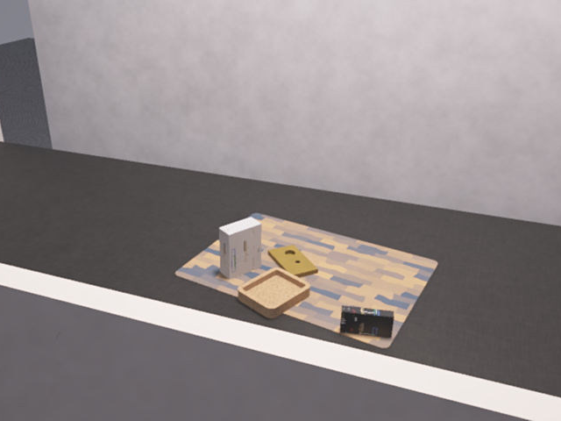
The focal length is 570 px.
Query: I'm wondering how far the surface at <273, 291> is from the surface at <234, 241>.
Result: approx. 94 millimeters
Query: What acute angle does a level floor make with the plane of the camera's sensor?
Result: approx. 64 deg
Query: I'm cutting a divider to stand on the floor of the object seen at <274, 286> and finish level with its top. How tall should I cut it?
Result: approx. 10 millimeters
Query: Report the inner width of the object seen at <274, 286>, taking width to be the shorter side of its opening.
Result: approx. 61 millimeters
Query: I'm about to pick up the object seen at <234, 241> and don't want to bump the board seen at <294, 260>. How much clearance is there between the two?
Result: approx. 27 millimeters
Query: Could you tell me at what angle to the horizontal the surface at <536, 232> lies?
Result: approx. 0 deg
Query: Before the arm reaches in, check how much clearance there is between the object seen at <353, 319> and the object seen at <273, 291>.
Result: approx. 74 millimeters
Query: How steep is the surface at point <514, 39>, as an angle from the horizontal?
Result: approx. 90 deg
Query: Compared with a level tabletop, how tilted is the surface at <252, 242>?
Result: approx. 90 deg
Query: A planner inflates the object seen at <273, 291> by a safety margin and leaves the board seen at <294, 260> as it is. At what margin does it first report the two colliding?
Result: approx. 6 millimeters
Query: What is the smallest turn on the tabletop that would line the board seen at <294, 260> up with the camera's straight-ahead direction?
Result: approx. 27 deg
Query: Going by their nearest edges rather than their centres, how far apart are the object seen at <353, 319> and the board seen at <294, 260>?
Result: approx. 128 millimeters
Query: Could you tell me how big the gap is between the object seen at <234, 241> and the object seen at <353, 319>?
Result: approx. 182 millimeters
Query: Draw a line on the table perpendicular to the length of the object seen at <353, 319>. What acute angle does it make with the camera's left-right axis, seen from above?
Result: approx. 82 deg
